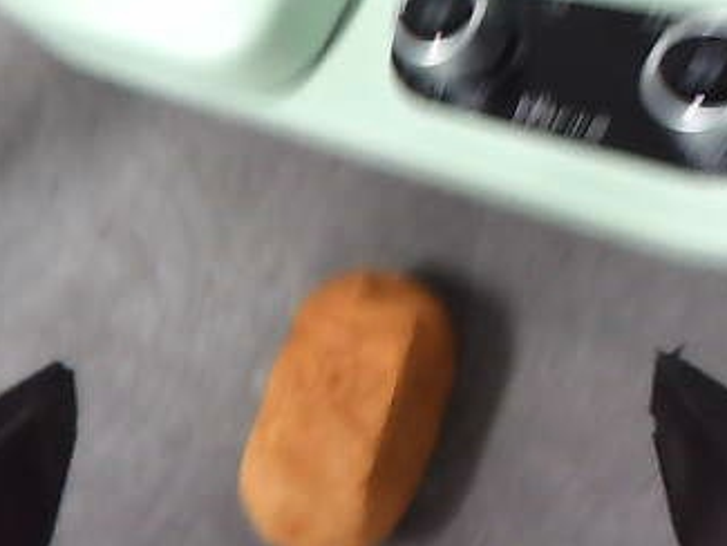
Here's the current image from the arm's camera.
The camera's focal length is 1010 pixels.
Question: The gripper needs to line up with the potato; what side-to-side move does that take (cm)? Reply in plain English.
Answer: It comes to 0.1 cm left.

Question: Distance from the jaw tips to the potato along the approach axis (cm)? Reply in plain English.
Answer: 15.7 cm ahead.

